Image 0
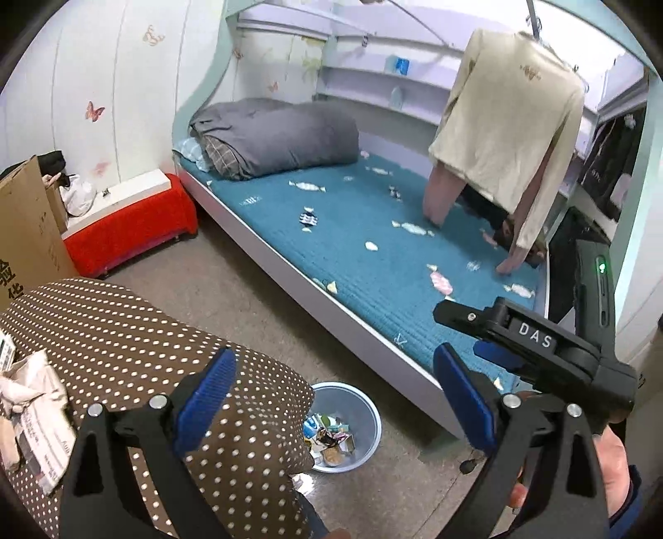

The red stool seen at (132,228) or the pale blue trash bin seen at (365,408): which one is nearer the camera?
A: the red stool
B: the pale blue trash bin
B
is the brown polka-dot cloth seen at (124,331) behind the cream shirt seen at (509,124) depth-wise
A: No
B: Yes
A
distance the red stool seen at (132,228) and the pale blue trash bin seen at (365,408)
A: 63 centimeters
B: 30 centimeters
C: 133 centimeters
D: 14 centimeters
C
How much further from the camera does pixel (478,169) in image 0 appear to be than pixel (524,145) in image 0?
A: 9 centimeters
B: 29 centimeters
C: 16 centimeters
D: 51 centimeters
C
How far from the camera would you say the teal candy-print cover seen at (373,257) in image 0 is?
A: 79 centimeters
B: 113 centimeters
A
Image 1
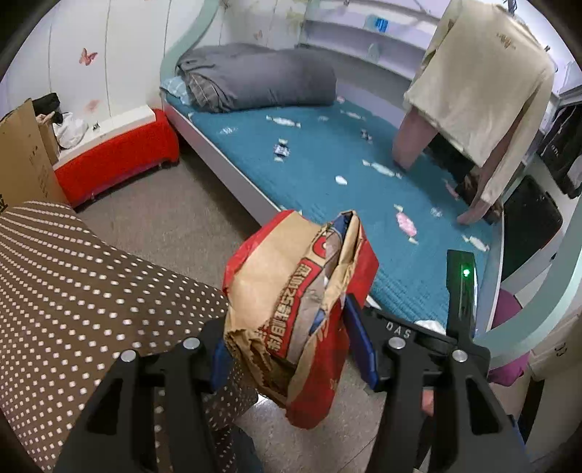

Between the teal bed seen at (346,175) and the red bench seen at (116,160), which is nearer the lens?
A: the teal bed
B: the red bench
A
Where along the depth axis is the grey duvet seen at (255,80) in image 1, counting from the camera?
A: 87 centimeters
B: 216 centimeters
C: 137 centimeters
A
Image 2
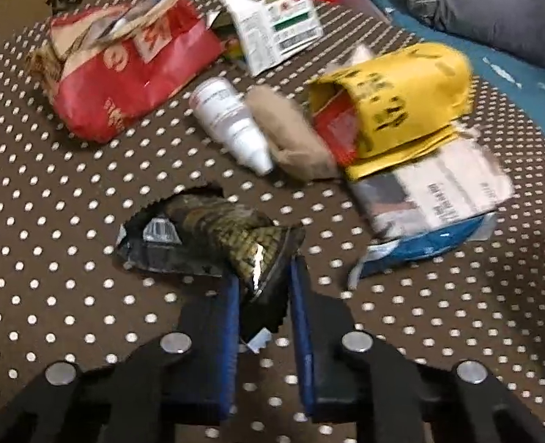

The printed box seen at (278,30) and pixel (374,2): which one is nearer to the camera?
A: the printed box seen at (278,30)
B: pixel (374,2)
A
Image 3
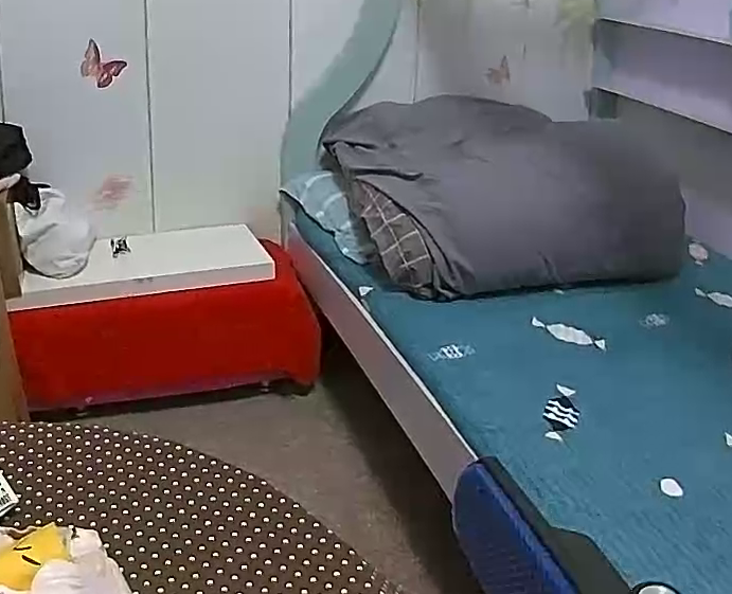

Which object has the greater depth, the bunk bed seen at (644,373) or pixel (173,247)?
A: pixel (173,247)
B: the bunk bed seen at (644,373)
A
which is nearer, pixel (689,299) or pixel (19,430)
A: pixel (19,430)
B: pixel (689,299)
A
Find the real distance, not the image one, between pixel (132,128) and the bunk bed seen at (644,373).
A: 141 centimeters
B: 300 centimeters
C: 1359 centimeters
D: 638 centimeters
A
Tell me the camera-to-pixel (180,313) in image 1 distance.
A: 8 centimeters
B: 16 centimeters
B
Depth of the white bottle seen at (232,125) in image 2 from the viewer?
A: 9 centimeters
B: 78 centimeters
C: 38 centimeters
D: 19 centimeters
D
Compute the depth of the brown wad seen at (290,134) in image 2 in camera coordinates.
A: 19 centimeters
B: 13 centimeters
A
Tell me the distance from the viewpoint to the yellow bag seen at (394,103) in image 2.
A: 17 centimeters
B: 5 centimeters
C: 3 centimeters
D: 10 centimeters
A
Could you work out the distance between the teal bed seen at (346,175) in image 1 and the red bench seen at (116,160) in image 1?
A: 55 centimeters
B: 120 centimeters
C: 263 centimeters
B
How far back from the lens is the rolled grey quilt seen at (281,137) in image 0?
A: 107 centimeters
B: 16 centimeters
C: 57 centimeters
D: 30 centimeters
A
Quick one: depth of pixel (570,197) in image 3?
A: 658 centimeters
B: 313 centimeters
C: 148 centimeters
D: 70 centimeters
C
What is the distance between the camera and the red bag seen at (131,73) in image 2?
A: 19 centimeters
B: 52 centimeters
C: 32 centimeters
A
